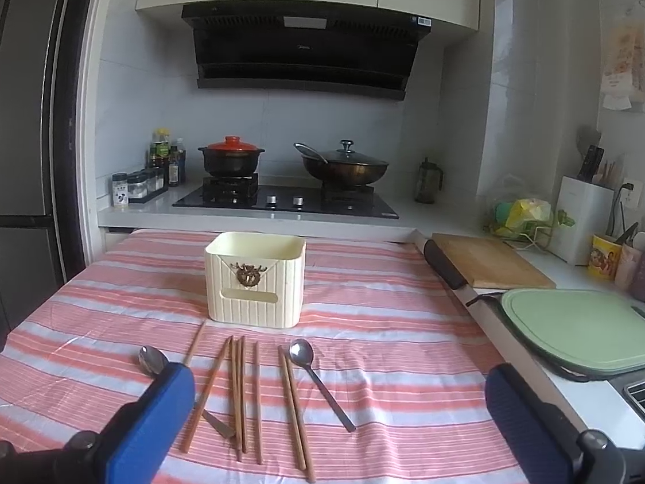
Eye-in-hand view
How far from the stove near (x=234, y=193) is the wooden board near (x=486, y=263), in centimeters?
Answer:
approx 87.3 centimeters
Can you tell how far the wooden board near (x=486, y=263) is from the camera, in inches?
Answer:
It's about 29.2 inches away.
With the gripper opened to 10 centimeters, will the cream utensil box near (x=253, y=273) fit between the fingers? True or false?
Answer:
false
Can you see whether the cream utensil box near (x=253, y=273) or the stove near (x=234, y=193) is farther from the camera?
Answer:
The stove is farther.
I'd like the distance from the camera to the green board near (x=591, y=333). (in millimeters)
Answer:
The camera is 478 millimeters from the green board near (x=591, y=333).
